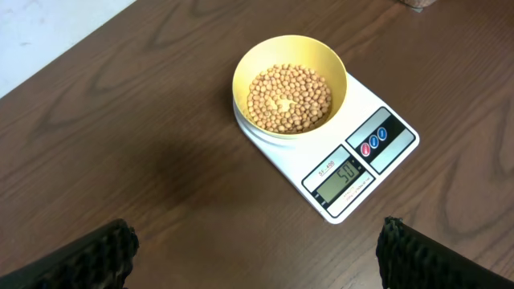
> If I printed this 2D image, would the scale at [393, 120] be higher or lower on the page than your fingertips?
Higher.
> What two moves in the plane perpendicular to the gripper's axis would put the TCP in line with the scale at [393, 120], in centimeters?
Right 16.2 centimeters, then down 3.9 centimeters.
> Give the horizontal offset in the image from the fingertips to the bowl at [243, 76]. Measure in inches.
Left 0.7 inches.
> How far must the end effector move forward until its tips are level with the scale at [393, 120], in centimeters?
22.4 centimeters.
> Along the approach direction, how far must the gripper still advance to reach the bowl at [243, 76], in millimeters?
230 millimeters.
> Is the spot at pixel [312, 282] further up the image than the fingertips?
No.
